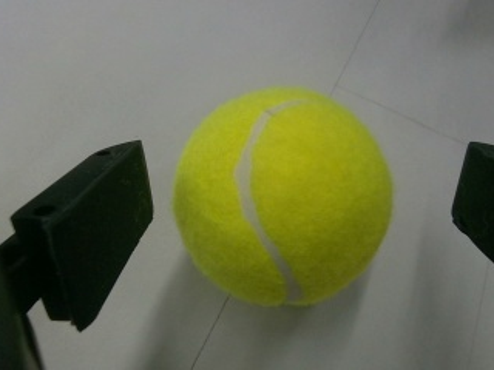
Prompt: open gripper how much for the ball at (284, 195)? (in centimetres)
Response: I'd estimate 5.8 cm.

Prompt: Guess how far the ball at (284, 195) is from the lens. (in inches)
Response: 2.9 in.

